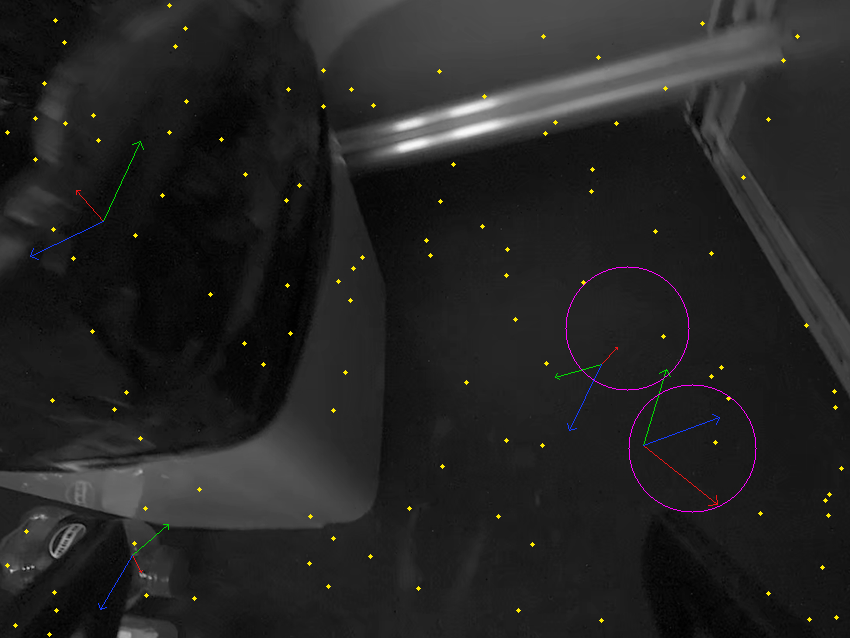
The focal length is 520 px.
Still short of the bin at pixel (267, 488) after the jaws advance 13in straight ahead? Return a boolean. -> False
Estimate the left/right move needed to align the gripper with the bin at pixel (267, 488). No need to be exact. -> Left 2in
